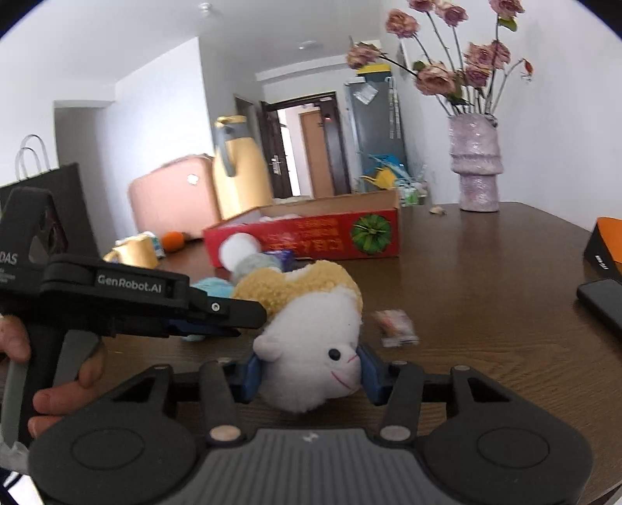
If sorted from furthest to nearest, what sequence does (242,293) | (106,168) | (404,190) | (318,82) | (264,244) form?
(318,82), (106,168), (404,190), (264,244), (242,293)

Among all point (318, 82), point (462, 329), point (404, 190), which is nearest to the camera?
point (462, 329)

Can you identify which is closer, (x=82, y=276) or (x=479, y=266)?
(x=82, y=276)

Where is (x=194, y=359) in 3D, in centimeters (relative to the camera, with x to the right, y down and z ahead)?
(-11.0, 7.6, 24.7)

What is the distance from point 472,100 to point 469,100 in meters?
0.017

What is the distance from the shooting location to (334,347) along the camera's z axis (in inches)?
5.35

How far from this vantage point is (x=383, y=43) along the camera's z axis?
2.493m

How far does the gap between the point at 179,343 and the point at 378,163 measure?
2.930 m

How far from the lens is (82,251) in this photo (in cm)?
56.5

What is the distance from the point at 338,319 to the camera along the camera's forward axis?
152mm

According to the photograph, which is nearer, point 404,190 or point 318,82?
point 404,190

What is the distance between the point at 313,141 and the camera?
4811 millimetres

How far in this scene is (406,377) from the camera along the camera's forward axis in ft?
0.304

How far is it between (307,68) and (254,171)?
4448 mm

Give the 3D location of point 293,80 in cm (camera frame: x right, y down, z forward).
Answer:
(-31.5, -340.2, 410.8)

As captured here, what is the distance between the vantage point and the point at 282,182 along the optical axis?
15.171ft

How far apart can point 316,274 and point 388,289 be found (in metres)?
0.159

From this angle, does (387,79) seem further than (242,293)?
Yes

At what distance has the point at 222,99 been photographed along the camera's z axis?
2891mm

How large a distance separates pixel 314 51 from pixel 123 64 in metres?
2.721

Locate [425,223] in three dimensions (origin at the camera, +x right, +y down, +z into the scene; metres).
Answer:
(0.235, -0.113, 0.559)

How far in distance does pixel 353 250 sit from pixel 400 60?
2.447 m

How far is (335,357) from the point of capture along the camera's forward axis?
0.133 meters
